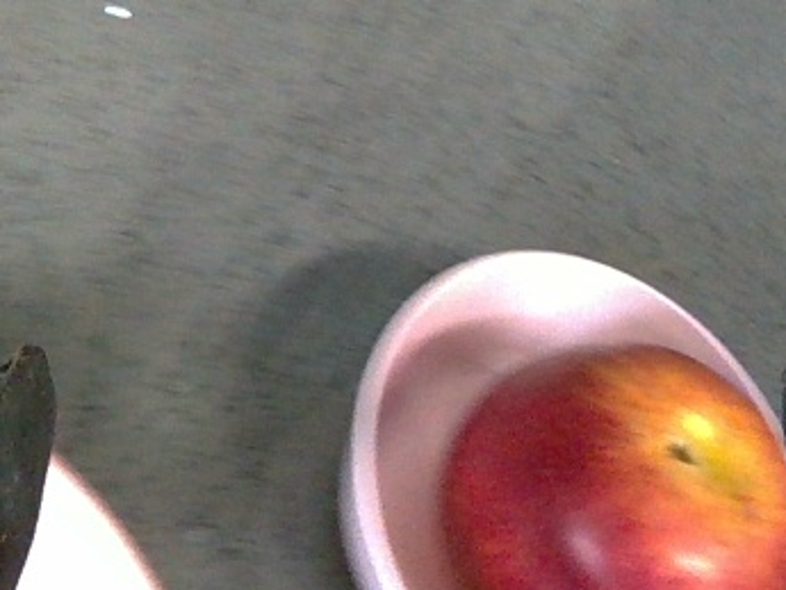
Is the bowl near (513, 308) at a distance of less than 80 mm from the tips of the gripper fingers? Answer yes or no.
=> No.
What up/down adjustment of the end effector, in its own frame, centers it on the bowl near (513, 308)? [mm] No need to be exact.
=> 80 mm down.
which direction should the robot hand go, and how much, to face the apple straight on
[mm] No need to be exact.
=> 53 mm to the right and 83 mm down.
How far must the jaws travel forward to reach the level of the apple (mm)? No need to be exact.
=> 57 mm.
